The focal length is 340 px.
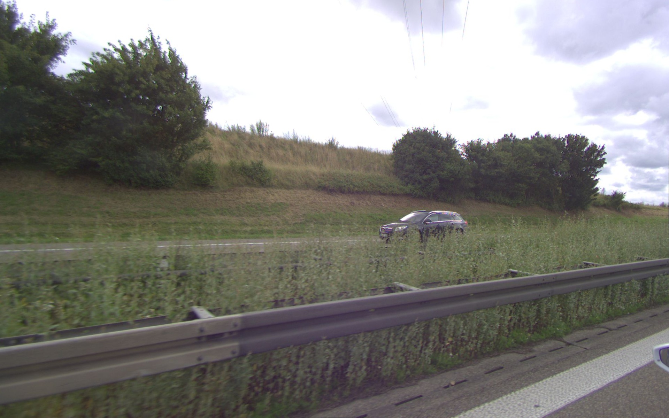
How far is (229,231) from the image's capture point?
17.7m

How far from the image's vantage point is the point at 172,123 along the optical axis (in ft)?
57.8

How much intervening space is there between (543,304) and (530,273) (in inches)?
20.7

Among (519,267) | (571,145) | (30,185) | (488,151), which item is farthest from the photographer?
(571,145)

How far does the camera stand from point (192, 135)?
1987cm

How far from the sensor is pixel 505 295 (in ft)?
13.1

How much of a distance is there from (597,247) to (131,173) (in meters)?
19.5

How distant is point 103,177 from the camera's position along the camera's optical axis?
17.5 m

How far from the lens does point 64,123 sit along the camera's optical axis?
1854cm

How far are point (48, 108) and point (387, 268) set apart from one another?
19.8 meters

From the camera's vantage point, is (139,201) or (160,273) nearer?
(160,273)

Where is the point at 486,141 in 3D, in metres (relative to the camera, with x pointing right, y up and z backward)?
(14.72, 6.61, -33.81)

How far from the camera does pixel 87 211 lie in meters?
15.7

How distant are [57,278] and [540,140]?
42.9 m

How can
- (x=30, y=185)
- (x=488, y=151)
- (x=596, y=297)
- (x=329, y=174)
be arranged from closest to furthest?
(x=596, y=297) < (x=30, y=185) < (x=329, y=174) < (x=488, y=151)

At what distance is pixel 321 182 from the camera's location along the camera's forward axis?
81.2ft

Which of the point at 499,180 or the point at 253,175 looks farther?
the point at 499,180

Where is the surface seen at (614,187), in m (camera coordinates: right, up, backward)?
(38.51, 3.18, -47.57)

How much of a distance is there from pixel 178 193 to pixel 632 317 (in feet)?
63.1

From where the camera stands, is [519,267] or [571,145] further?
[571,145]

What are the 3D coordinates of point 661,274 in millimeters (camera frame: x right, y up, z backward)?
(5901, -1105, -6233)

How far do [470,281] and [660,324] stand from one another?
3008 millimetres

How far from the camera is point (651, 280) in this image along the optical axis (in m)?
6.06
